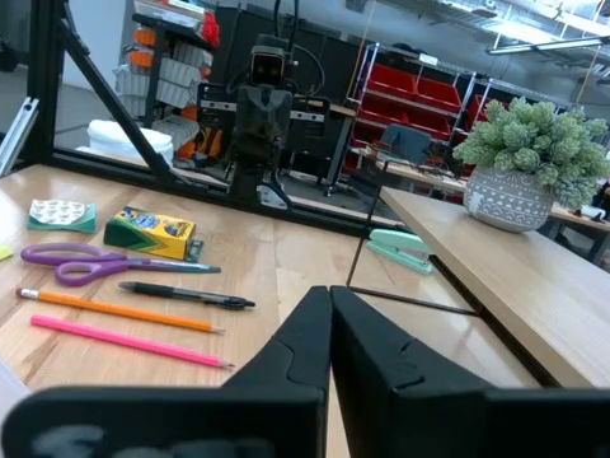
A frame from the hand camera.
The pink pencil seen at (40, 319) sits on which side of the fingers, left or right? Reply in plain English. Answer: In this image, the pink pencil seen at (40, 319) sits on the gripper's left.
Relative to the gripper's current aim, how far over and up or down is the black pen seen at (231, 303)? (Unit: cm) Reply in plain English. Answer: Before approaching the black pen seen at (231, 303), the arm must first move 6.9 centimeters to the left and 16.9 centimeters down.
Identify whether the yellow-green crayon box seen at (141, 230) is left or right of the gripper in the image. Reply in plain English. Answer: To line up with the yellow-green crayon box seen at (141, 230), the gripper must shift left.
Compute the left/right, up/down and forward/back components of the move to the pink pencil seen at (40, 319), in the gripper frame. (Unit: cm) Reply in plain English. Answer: The TCP reaches the pink pencil seen at (40, 319) after a tool-frame translation of 21.6 centimeters to the left, 13.3 centimeters down and 19.5 centimeters forward.
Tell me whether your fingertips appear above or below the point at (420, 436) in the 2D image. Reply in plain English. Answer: The fingertips appear above the point at (420, 436) in the 2D image.
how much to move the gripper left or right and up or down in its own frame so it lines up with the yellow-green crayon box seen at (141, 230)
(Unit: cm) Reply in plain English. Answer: To line the gripper up with the yellow-green crayon box seen at (141, 230) in its own frame, it should move 18.6 centimeters to the left and 11.8 centimeters down.
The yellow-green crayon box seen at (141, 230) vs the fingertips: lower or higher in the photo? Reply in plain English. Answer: The yellow-green crayon box seen at (141, 230) is higher in the photo.
